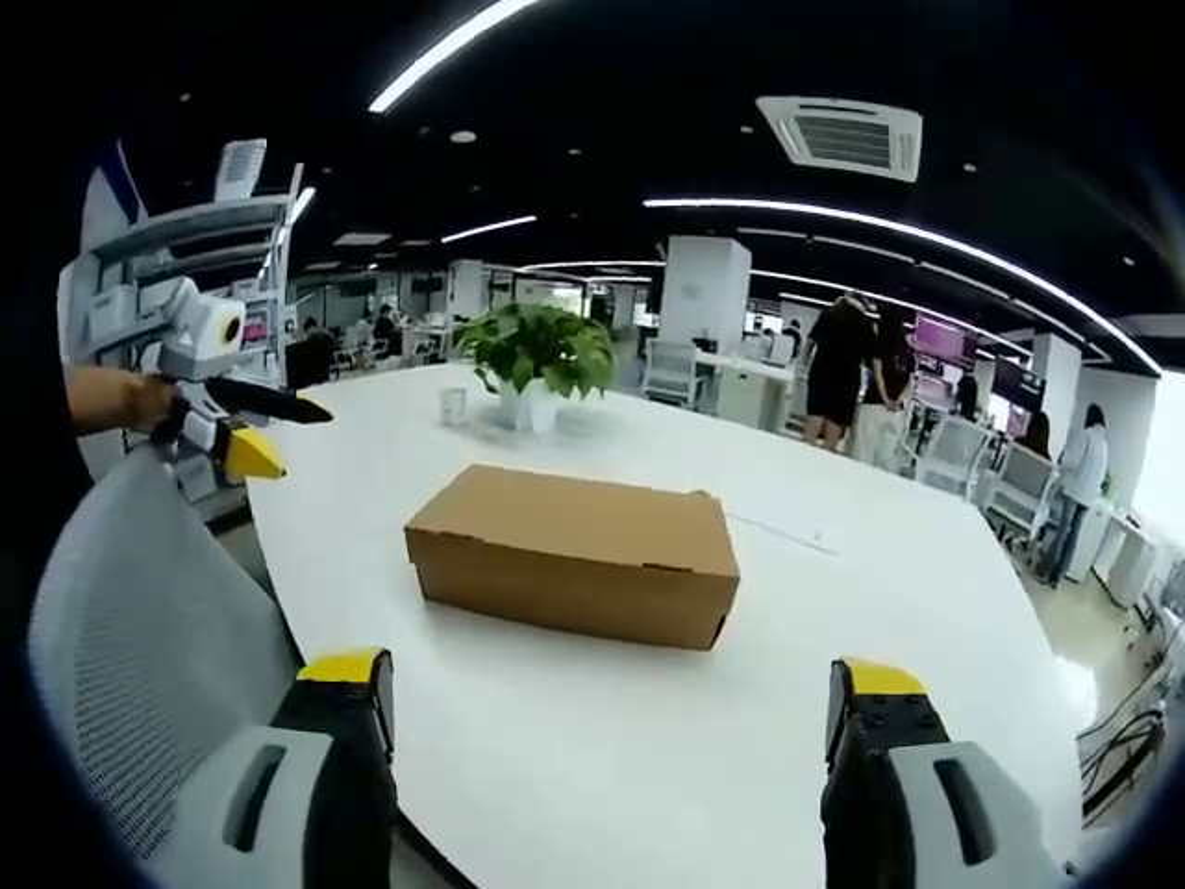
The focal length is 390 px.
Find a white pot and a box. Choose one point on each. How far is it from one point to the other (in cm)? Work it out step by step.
White pot: at (528, 412), depth ~ 88.2 cm
Box: at (623, 563), depth ~ 30.6 cm
Gap in the image plane ~ 29.3 cm
Depth gap = 88.2 - 30.6 = 57.6 cm
Straight-line distance = sqrt(gap in the image plane**2 + depth gap**2) = sqrt(29.3**2 + 57.6**2) = 64.6 cm
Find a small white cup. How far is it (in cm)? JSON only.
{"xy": [450, 397], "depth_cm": 88.8}
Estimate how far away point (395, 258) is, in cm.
511.7
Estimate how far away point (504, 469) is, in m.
0.456
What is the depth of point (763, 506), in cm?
64.0
